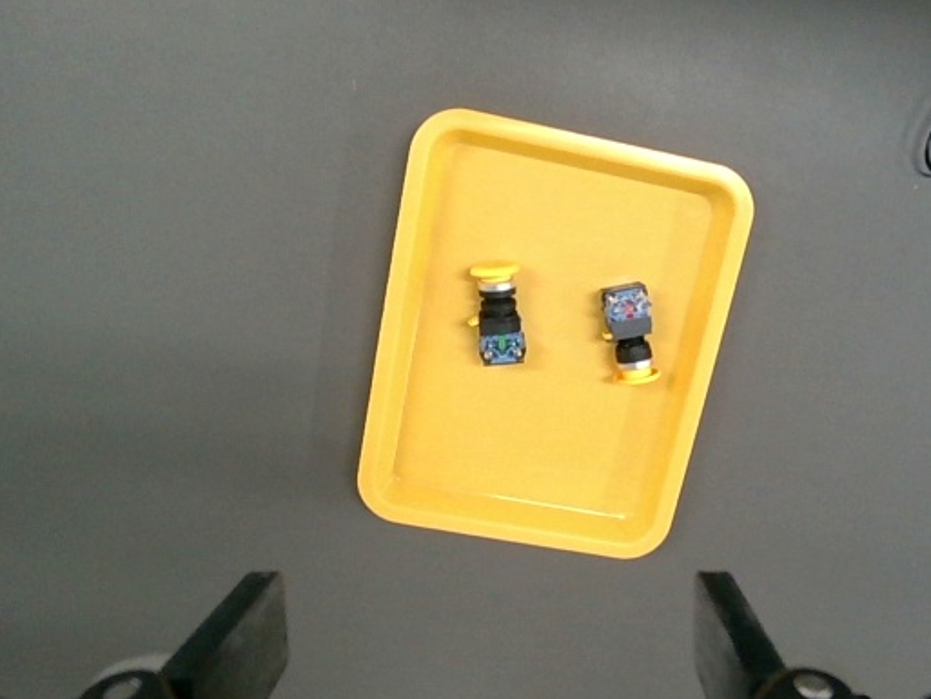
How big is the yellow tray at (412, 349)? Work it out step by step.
Actual span: about 33.4 cm
Edge pixels: (502, 540), (591, 138)
Span in pixels = sqrt((591 - 502)^2 + (540 - 138)^2) = 412 px
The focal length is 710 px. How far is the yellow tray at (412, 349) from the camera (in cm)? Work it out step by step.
Distance = focal length * actual span / span in pixels = 710 * 33.4 / 412 = 57.6 cm
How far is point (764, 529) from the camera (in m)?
0.629
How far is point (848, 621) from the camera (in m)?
0.655
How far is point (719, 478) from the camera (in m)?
0.617
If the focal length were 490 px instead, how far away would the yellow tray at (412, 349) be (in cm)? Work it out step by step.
Distance = focal length * actual span / span in pixels = 490 * 33.4 / 412 = 39.7 cm
